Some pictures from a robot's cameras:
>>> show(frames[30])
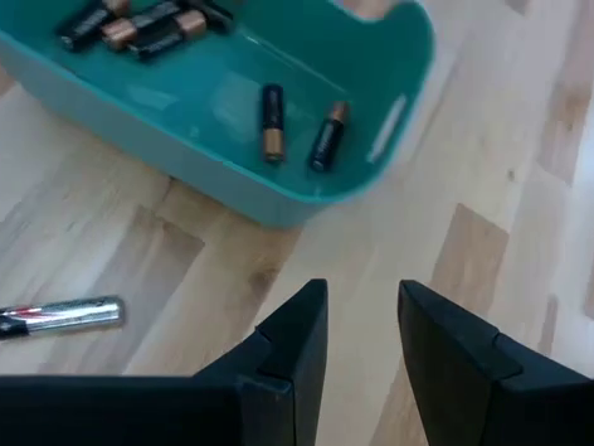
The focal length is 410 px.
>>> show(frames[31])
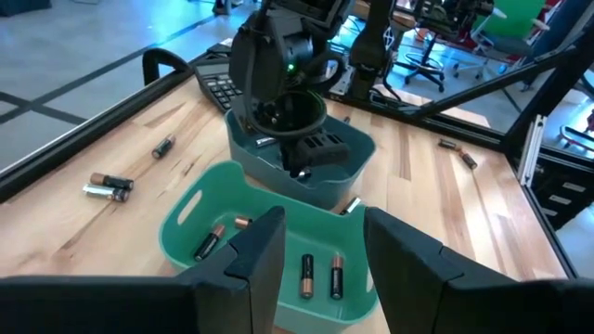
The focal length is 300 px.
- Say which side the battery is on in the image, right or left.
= left
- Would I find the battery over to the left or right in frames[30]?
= left
